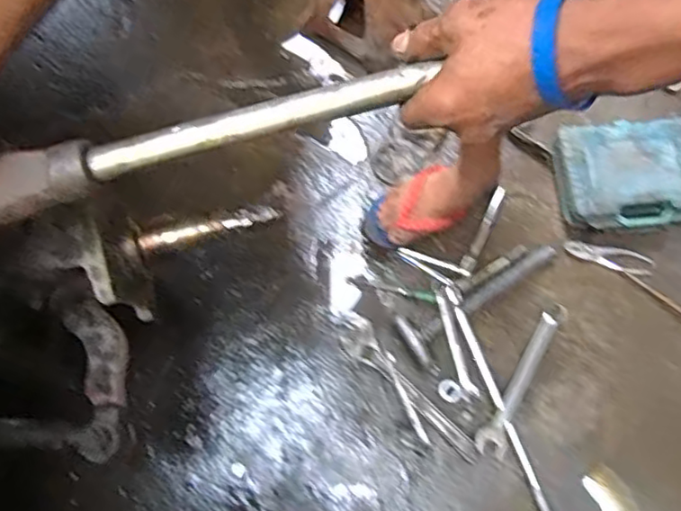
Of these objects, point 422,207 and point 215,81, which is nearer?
point 422,207

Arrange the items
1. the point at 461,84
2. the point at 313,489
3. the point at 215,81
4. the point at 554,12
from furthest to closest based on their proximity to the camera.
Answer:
the point at 215,81 > the point at 313,489 > the point at 461,84 > the point at 554,12

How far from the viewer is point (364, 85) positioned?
38.6 cm

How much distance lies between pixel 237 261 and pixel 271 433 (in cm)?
27.7

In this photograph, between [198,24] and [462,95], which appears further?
[198,24]

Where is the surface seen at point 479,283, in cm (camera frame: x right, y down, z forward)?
(22.6, 4.6, 100.3)

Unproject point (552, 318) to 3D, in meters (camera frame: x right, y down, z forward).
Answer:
(0.346, 0.103, 0.997)

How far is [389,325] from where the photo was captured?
99.9 cm

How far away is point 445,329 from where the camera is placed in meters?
0.98

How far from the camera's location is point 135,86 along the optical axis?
1102 mm

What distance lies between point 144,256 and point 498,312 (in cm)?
61.5

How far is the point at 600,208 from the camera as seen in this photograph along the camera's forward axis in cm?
101.0

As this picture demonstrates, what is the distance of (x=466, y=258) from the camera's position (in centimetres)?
101.6

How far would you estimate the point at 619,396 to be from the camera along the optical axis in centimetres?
97.6

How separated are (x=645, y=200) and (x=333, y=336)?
56.3cm

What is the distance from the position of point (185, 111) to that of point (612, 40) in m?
0.93

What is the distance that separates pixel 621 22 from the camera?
295mm

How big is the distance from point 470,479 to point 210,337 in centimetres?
45.7

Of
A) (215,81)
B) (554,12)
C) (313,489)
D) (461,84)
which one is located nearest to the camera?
(554,12)

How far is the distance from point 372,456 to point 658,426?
44.5 cm

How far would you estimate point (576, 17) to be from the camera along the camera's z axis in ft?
0.99

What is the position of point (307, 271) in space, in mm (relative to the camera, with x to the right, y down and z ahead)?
(-55, 26, 1025)

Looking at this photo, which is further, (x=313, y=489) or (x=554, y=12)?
(x=313, y=489)
